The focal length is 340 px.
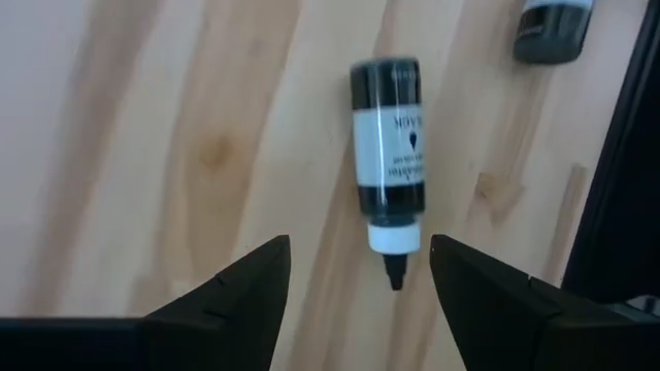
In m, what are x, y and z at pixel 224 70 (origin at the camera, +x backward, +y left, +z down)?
(-0.166, 0.054, -0.059)

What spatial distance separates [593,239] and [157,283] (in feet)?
0.973

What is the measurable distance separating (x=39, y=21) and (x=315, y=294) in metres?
0.184

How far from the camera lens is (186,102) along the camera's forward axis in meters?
0.163

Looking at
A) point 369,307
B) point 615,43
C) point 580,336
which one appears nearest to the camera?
point 580,336

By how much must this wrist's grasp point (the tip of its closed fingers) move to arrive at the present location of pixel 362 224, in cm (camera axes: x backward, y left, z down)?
(-8.8, -0.7, 0.2)

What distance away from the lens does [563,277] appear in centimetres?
25.0

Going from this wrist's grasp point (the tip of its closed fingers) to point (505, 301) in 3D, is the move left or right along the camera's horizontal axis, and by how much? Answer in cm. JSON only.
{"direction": "right", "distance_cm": 2.5}

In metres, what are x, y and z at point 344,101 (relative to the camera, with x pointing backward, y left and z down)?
(-0.185, -0.007, -0.048)

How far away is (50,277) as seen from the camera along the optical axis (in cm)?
15.4

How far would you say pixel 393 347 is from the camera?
0.213 meters

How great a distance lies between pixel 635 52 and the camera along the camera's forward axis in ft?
0.792

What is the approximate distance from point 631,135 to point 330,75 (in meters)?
0.235

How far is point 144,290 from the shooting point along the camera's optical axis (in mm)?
167

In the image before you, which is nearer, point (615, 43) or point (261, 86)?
point (261, 86)

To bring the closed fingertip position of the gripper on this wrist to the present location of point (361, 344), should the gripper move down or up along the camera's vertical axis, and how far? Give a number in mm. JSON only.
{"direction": "down", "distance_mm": 78}

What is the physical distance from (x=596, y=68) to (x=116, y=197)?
315 mm

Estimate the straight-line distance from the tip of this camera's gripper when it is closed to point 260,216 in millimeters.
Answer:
86

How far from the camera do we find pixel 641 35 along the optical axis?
24.0 centimetres

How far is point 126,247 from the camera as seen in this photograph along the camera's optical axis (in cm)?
16.2

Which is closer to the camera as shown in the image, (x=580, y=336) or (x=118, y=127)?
(x=580, y=336)

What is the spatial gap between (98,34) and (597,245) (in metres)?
0.341

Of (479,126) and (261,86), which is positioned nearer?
(261,86)

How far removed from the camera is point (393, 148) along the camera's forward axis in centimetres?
16.1

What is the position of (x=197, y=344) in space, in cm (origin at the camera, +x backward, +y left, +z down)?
(-4.7, 1.9, 2.2)

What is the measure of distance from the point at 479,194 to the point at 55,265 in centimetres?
23.7

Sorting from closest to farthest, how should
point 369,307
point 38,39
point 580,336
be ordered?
point 580,336 < point 38,39 < point 369,307
